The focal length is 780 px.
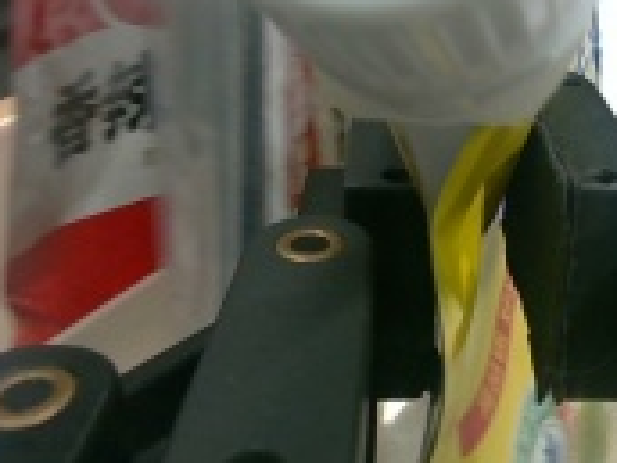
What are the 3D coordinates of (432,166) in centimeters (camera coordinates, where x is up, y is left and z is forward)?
(0.7, -1.4, 8.7)

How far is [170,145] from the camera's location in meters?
0.137

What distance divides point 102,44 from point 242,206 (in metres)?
0.112

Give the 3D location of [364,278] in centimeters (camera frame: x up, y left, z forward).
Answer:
(-0.4, -0.5, 7.4)

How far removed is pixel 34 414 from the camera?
0.210 feet

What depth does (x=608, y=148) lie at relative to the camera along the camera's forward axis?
8.3 centimetres

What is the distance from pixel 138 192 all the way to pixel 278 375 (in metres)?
0.205

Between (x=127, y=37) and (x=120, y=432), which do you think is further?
(x=127, y=37)

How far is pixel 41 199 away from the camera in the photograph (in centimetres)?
23.0

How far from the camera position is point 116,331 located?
252 mm

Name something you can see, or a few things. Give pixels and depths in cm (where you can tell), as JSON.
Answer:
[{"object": "red packet", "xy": [80, 87], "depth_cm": 22.8}, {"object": "yellow film", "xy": [486, 342]}]

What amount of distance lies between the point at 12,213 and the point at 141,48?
64mm

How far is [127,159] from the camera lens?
258 millimetres

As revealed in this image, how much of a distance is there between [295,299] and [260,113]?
6.8 cm

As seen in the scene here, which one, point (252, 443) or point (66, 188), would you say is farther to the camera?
point (66, 188)

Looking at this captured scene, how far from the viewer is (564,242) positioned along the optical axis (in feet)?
0.261

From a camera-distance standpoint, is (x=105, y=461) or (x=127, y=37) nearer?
(x=105, y=461)

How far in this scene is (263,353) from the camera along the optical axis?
6.6 cm
